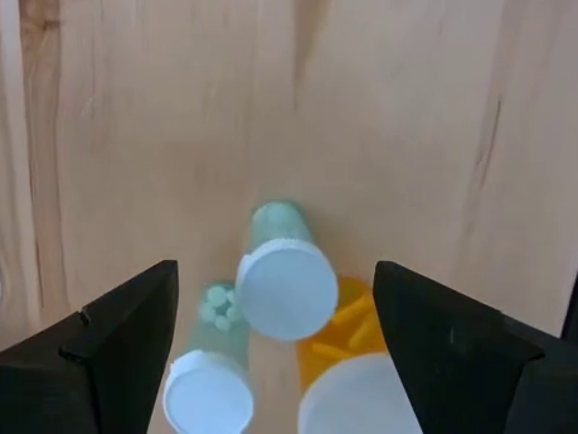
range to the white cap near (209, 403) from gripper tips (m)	0.042
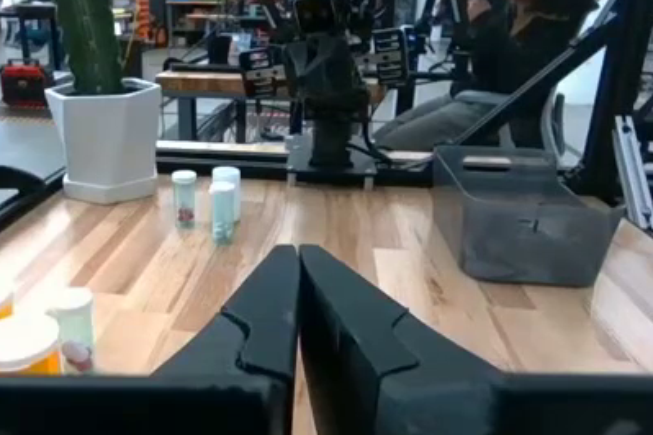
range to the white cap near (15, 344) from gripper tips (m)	0.248
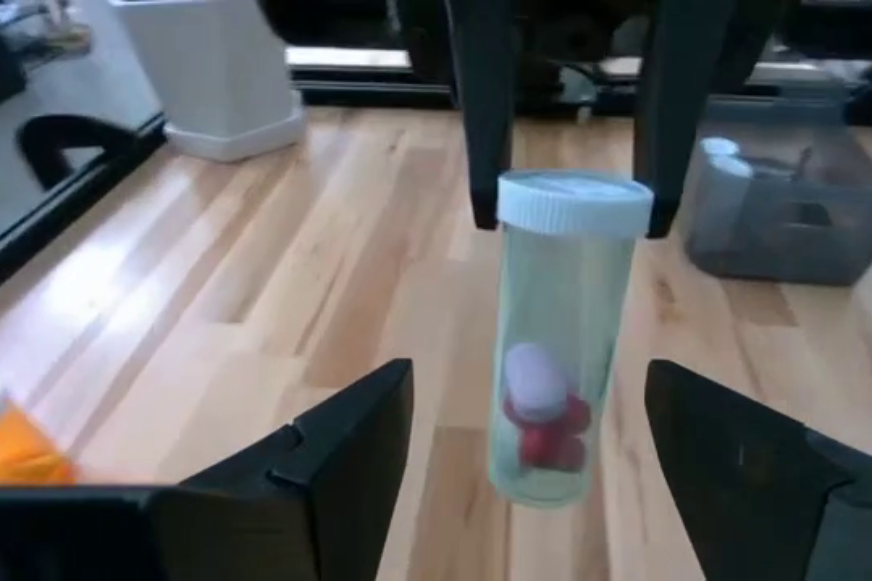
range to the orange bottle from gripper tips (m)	0.256
